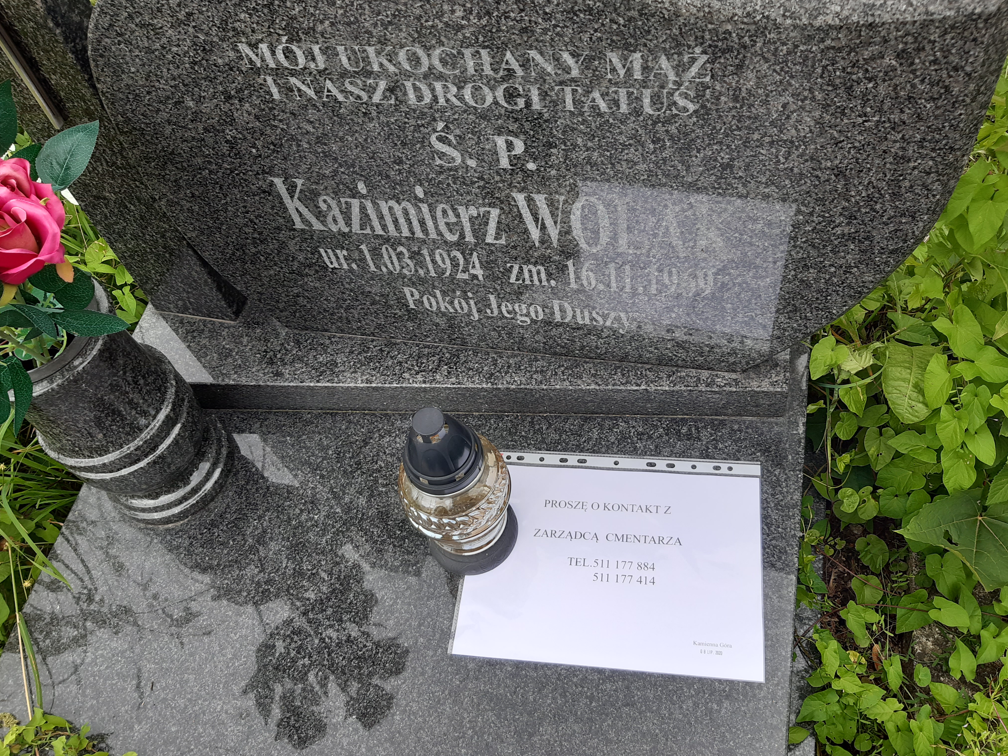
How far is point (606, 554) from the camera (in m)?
0.88
